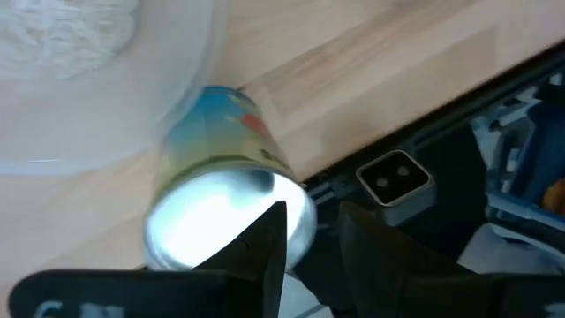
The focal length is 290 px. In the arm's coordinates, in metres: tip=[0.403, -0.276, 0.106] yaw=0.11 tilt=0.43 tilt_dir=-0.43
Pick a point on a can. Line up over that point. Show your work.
Can: pixel (221, 169)
Spot straight below the gripper: (243, 113)
Offset right in the picture ≈ -0.029 m
Offset up in the picture ≈ 0.017 m (measured in the arm's xy plane; from this camera angle, the point appears below the landing spot)
Picture right, in the arm's axes = (cos(yaw), sin(yaw)) = (cos(0.11), sin(0.11)) = (0.994, 0.110)
Picture up, in the arm's axes = (-sin(yaw), cos(yaw)) = (-0.110, 0.994)
Move = offset right × picture right + offset up × picture up = -0.029 × (0.994, 0.110) + 0.017 × (-0.110, 0.994) = (-0.031, 0.014) m
New position = tip + move = (0.403, -0.276) + (-0.031, 0.014) = (0.372, -0.262) m
Distance to move = √((-0.031)² + 0.014²) = 0.034 m
Already lined up (within 0.02 m)? 0.034 ≥ 0.02, so no
